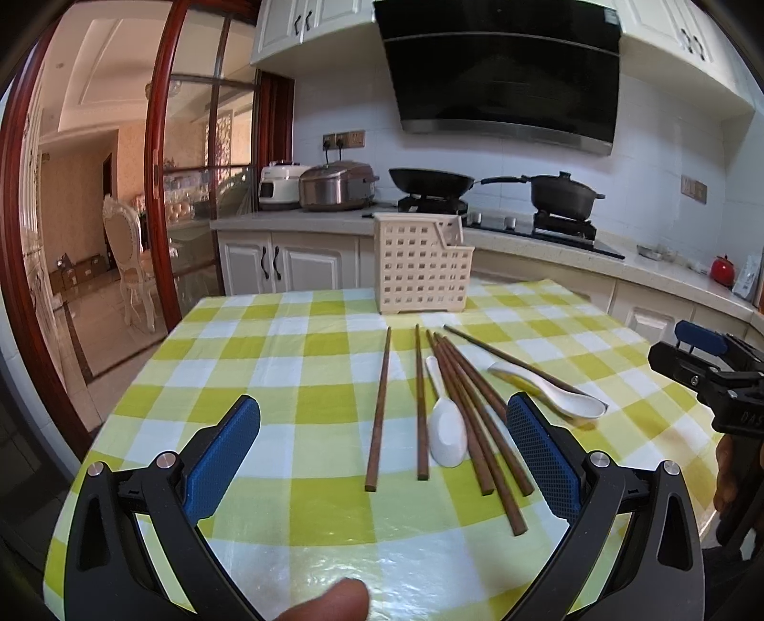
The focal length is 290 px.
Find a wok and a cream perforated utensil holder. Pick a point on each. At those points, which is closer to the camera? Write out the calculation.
Wok: at (430, 181), depth ≈ 86.8 cm
Cream perforated utensil holder: at (423, 265), depth ≈ 43.1 cm
Depths: 43.1 < 86.8
Answer: cream perforated utensil holder
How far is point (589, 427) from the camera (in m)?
0.224
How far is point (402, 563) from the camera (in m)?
0.131
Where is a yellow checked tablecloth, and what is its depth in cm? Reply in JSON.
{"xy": [286, 363], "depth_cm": 32.6}
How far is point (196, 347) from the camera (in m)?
0.347
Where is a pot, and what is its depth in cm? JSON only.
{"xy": [563, 194], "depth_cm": 71.2}
